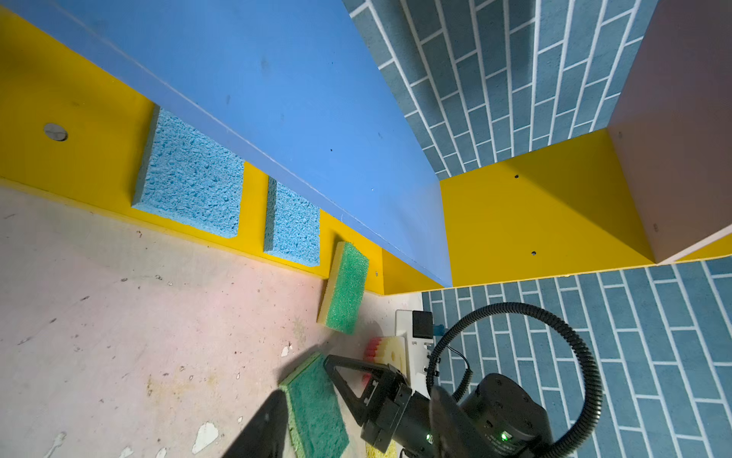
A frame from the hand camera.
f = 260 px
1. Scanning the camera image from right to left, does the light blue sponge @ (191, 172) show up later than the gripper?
Yes
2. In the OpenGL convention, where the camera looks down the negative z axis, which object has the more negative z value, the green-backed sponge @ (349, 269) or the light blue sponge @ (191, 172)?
The green-backed sponge
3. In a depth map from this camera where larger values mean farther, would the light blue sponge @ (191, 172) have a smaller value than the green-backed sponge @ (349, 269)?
Yes
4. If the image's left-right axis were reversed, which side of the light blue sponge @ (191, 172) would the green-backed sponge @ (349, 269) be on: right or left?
Left
